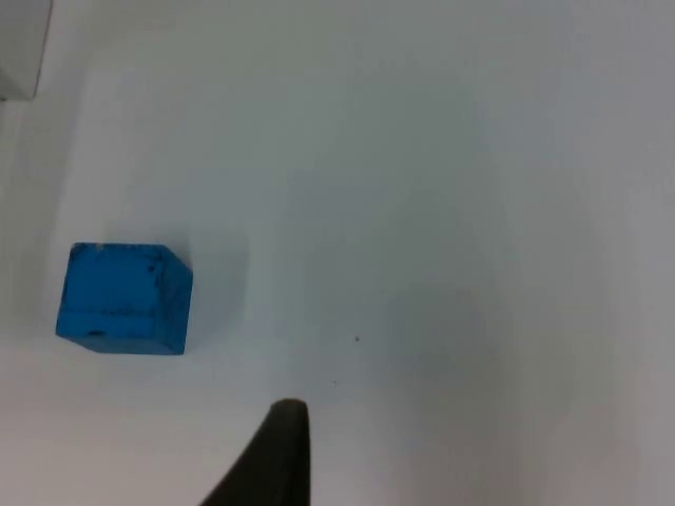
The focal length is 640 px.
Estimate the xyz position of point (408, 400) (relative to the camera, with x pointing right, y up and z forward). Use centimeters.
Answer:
(3.9, -7.0, 34.8)

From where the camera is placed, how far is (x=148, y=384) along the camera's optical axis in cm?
36.0

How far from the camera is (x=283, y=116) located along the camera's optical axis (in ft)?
1.35

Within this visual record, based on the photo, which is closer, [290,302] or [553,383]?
[553,383]

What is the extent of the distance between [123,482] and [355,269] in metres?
0.17

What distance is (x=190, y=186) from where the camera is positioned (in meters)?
0.40

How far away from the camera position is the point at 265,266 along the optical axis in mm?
379

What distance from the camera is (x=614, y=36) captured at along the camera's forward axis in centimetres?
41.4

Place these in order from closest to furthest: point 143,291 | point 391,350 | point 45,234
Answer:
point 143,291 < point 391,350 < point 45,234

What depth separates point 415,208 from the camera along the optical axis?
0.39 meters

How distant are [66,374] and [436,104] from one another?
273 millimetres

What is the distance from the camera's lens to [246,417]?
13.80 inches

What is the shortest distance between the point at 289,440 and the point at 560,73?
37.5 centimetres

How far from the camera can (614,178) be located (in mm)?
382

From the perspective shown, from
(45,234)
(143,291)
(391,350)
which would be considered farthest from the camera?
(45,234)

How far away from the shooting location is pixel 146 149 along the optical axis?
0.41 m

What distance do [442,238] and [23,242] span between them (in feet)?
0.83

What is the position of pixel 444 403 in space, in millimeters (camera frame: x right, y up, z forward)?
(58, -71, 346)

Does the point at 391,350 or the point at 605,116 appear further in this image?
the point at 605,116

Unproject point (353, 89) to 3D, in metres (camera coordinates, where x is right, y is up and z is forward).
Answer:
(0.011, 0.118, 0.415)

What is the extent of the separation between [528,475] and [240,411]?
154 millimetres

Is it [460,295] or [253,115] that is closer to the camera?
[460,295]

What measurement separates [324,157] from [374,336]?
118mm
